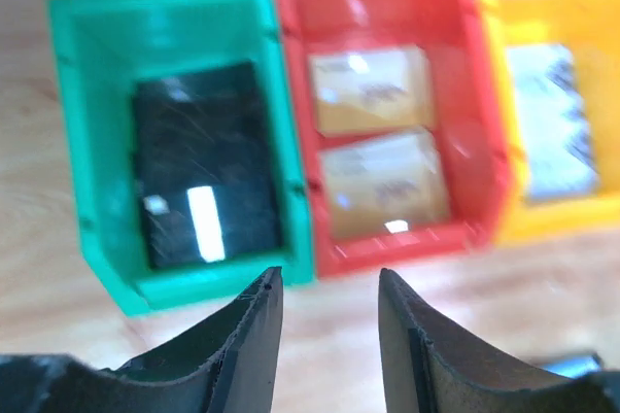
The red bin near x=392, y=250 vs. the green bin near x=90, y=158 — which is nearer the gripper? red bin
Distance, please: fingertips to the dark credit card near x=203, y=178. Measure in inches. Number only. 7.1
